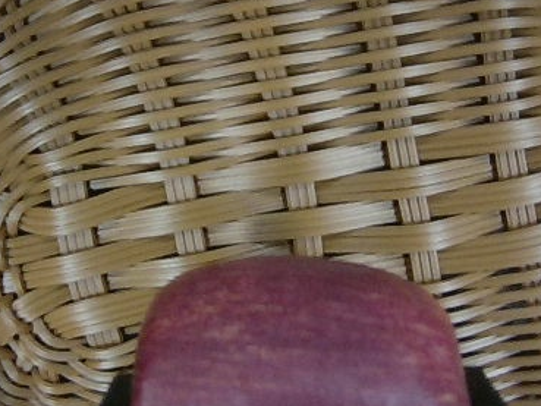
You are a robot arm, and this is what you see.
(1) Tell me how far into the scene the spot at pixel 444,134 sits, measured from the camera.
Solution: 19.4 centimetres, roughly.
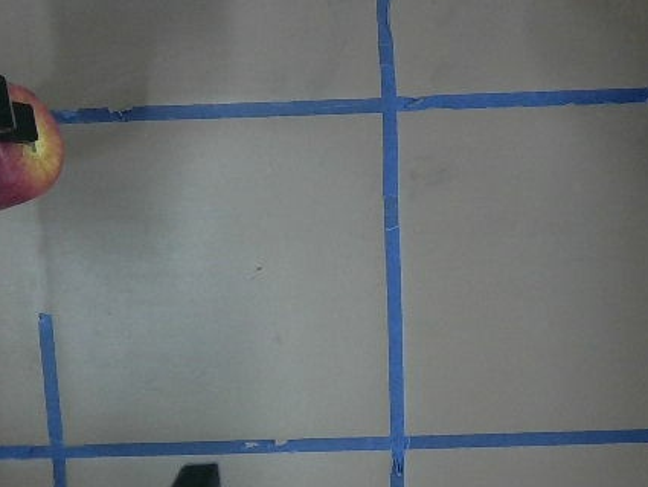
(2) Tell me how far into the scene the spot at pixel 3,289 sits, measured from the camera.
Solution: 51.7 centimetres, roughly.
